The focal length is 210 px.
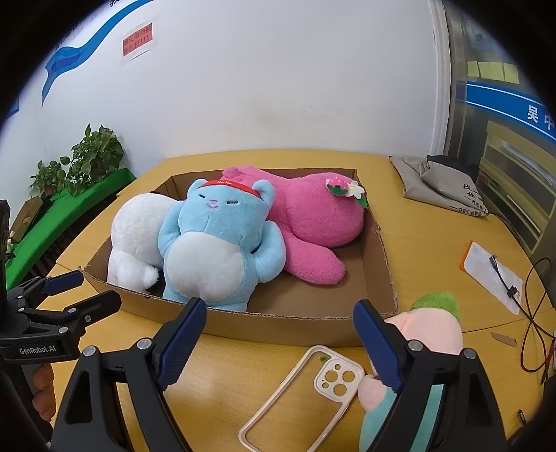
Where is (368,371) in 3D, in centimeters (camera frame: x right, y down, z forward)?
(10.8, 16.0, 20.9)

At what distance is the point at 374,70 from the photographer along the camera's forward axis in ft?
1.928

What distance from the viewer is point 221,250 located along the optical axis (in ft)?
0.800

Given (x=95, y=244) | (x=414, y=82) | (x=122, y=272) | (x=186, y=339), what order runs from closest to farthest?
(x=186, y=339) < (x=122, y=272) < (x=95, y=244) < (x=414, y=82)

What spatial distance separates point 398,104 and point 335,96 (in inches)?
10.79

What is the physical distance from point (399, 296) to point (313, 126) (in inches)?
30.06

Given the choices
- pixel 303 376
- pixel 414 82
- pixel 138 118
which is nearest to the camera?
pixel 303 376

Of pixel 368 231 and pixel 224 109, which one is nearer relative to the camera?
pixel 368 231

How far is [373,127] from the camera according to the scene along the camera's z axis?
2.461 ft

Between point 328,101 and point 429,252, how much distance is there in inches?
27.51

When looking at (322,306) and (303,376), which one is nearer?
(303,376)

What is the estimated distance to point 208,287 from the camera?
23.5cm

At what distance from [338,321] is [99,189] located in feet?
4.400

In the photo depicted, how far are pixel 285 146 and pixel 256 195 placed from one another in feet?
2.259

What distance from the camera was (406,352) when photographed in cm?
6.5

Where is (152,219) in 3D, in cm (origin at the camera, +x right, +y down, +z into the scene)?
(-19.3, -3.1, 28.3)

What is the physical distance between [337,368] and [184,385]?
19.0cm

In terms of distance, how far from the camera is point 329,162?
0.731 m

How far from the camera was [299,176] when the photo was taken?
459 millimetres

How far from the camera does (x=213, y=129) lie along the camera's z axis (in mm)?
871

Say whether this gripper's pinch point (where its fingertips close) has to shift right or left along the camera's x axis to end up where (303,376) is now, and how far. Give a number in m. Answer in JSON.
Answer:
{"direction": "right", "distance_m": 0.026}

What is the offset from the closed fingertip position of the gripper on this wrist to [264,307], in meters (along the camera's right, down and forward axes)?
(-0.022, 0.059, 0.161)

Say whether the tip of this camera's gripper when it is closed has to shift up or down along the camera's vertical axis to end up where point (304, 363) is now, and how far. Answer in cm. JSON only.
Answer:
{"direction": "down", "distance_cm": 11.1}

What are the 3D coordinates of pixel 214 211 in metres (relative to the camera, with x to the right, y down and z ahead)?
(-0.078, -0.034, 0.250)

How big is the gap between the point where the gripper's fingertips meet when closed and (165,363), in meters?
0.081

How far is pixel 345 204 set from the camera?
0.301 metres

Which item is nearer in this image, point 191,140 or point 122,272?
point 122,272
